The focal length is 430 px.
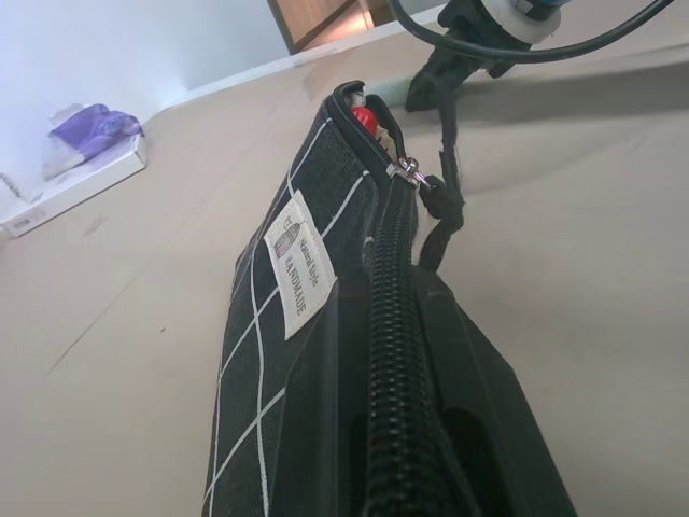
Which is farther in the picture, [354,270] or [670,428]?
[670,428]

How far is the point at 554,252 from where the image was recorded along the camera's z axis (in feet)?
0.578

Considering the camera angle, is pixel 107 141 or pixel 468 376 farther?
pixel 107 141

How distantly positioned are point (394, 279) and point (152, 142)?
64.4cm

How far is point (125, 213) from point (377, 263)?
41.0cm

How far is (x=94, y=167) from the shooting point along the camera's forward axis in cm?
53.2

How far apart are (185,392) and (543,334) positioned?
6.07 inches

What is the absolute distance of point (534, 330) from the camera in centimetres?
15.2

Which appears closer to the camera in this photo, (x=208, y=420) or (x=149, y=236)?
(x=208, y=420)

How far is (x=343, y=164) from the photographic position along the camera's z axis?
134 mm

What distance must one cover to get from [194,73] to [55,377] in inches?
30.43

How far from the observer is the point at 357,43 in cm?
61.3

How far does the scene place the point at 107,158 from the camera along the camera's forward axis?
0.544 meters

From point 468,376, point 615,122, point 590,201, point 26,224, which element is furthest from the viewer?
point 26,224

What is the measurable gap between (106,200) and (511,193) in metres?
0.453

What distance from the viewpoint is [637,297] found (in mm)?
146

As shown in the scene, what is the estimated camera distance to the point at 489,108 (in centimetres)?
28.9

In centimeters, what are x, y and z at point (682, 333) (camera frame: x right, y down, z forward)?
(10.8, 2.3, 13.2)

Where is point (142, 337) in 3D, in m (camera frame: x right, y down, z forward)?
(-0.114, 0.045, 0.241)

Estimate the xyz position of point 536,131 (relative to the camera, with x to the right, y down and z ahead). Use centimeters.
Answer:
(11.5, -7.6, 24.8)

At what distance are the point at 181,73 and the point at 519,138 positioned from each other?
779 millimetres

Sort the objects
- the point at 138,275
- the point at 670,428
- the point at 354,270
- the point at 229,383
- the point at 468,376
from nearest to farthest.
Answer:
the point at 468,376 < the point at 354,270 < the point at 670,428 < the point at 229,383 < the point at 138,275

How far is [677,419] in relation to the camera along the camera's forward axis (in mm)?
115
